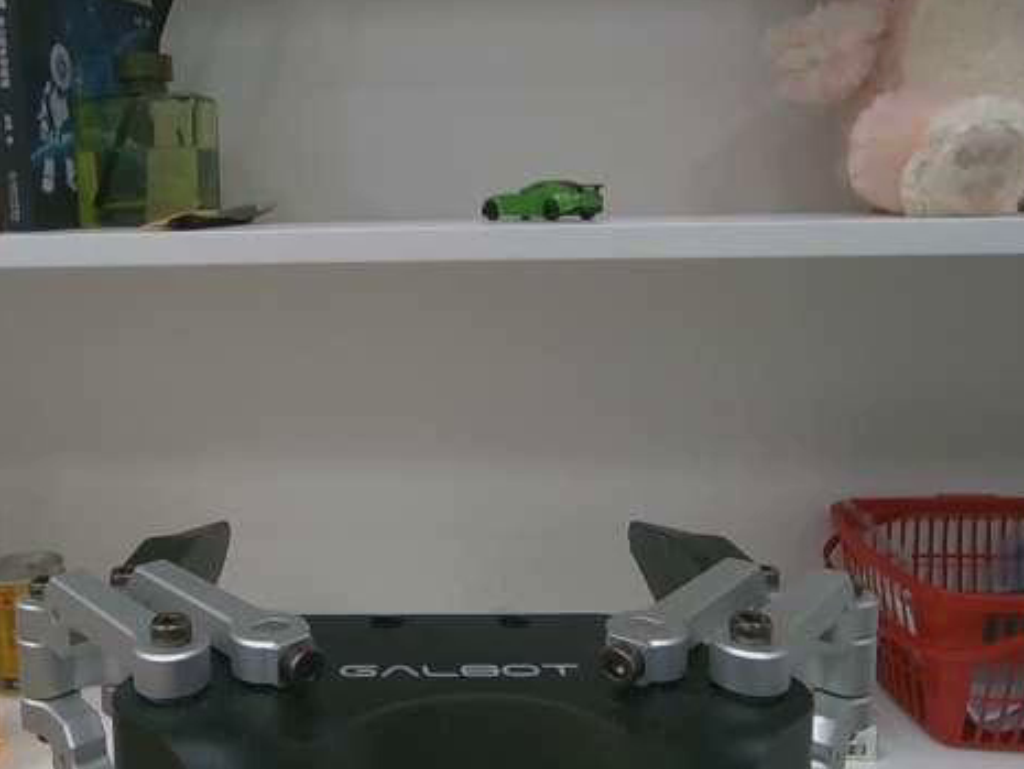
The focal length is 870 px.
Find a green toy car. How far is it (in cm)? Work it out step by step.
Position in the image: (551, 201)
Opposite edges: (485, 202), (601, 199)
Size in the image = √((601 − 485)² + (202 − 199)²) = 116 px
Actual size ≈ 7.5 cm
Depth = focal length × actual size ÷ size in the image = 870 × 7.5 ÷ 116 = 56.2 cm
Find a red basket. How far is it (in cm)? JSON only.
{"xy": [983, 648], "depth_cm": 53.1}
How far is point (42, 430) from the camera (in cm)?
77.1
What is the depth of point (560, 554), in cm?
73.9
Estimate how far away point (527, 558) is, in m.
0.742
